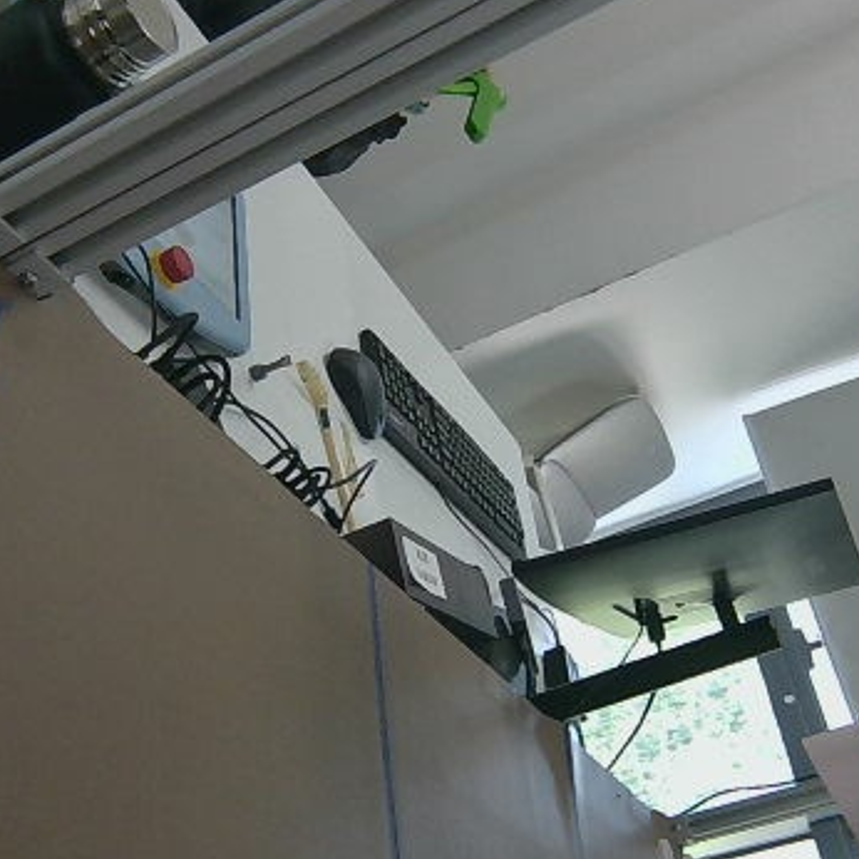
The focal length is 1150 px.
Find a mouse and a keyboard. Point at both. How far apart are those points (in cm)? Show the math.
Mouse: pixel (351, 371), depth ≈ 119.3 cm
Keyboard: pixel (423, 433), depth ≈ 129.9 cm
Difference across the image ≈ 9.3 cm
Depth difference = 129.9 - 119.3 = 10.6 cm
Distance = √(difference across the image² + depth difference²) = √(9.3² + 10.6²) = 14.1 cm
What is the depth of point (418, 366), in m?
1.42
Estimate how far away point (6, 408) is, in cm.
56.7
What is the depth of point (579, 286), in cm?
249.3
